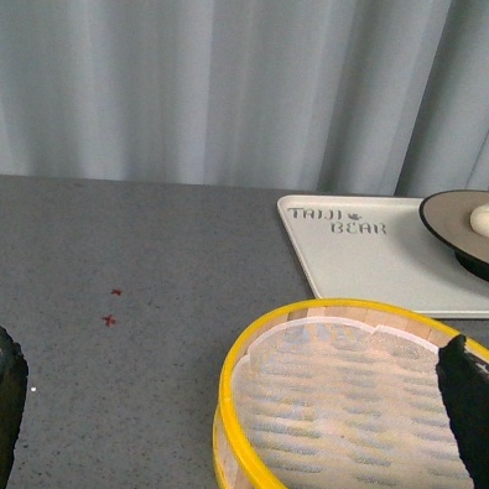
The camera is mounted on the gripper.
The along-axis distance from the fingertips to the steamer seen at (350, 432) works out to 0.168m.
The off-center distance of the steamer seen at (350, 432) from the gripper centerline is 0.112m right.
